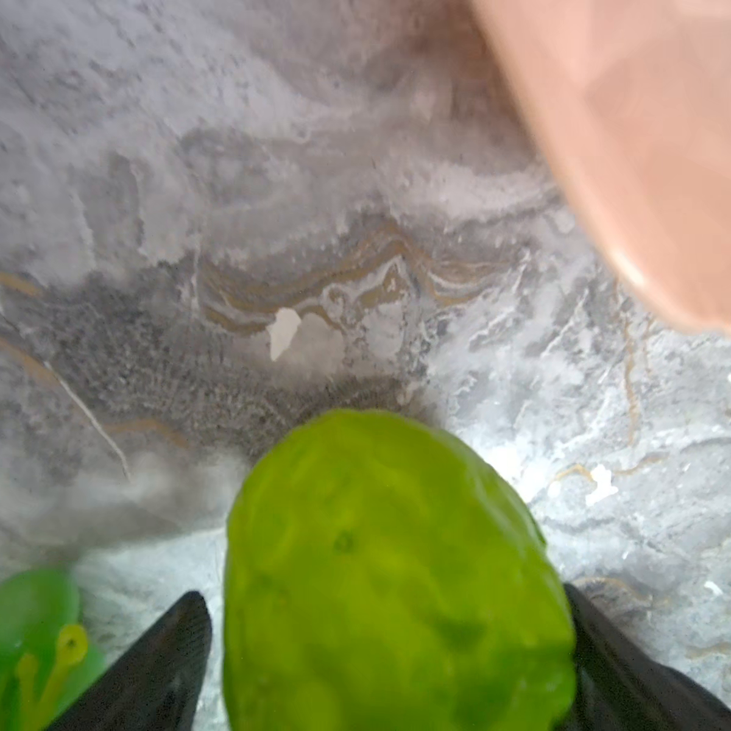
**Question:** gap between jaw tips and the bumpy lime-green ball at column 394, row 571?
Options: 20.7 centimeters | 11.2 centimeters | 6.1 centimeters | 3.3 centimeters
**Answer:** 3.3 centimeters

